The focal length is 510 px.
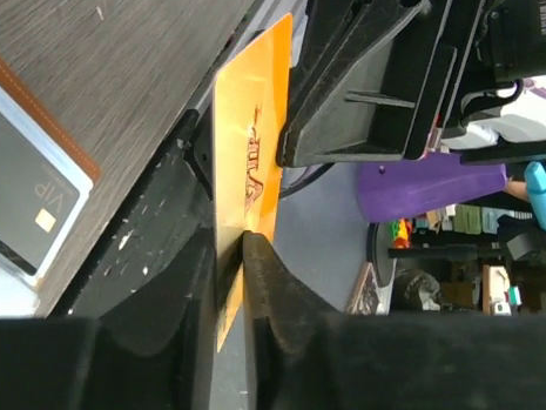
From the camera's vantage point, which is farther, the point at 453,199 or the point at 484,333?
the point at 453,199

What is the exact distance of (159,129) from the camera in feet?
1.180

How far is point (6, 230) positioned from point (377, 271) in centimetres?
64.4

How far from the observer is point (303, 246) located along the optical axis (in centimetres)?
58.0

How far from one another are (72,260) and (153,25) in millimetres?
181

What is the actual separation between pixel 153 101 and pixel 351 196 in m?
0.452

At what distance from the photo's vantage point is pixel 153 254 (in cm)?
34.5

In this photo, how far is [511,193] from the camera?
2.498ft

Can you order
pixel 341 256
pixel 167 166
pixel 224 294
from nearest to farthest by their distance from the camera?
pixel 224 294
pixel 167 166
pixel 341 256

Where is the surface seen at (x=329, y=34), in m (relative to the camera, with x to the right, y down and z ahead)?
(0.020, -0.061, 0.180)

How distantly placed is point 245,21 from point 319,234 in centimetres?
26.8

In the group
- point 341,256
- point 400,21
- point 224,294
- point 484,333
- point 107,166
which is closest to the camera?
point 484,333

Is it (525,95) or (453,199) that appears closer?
(525,95)

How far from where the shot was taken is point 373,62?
0.196 m

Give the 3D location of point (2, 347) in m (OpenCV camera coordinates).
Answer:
(-0.018, 0.009, 0.032)

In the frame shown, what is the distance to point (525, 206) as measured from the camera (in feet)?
2.537

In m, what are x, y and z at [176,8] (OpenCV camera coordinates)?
(-0.076, -0.154, 0.385)

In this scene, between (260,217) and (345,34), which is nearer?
(260,217)

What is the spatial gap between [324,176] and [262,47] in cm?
53.5

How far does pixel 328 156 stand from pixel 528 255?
0.651 m

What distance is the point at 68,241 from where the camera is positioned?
0.280m

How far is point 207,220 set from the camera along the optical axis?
1.327 feet

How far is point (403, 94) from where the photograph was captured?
0.210 metres
